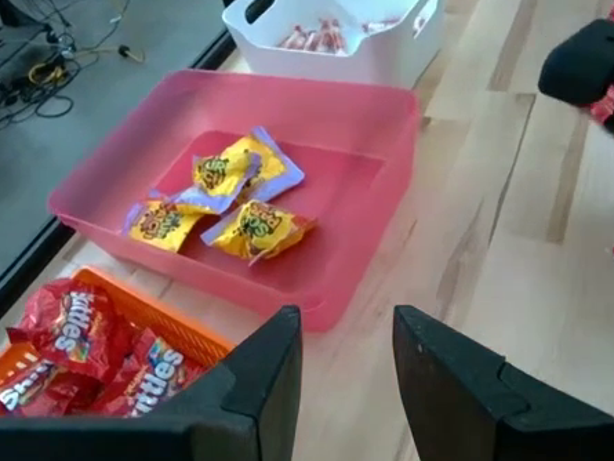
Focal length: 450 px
Question: Of the orange basket @ (x=145, y=311) and the pink basket @ (x=341, y=124), which is farther away from the fingertips on the gripper?
Answer: The pink basket.

Question: relative to the yellow plastic candy packet @ (x=258, y=229), is the orange basket @ (x=145, y=311) down or up in the photo
Answer: Down.

Question: Looking at the image, is the yellow plastic candy packet @ (x=258, y=229) to the left or to the right of the gripper's fingertips?
Answer: Left.

Question: For the red candy packet @ (x=75, y=329) to end up at the yellow plastic candy packet @ (x=258, y=229), does it shift right or left?
Answer: Right.

Question: Take the red candy packet @ (x=75, y=329) as the reference point: in the frame, is the pink basket @ (x=341, y=124) up or down from it?
Answer: Up.

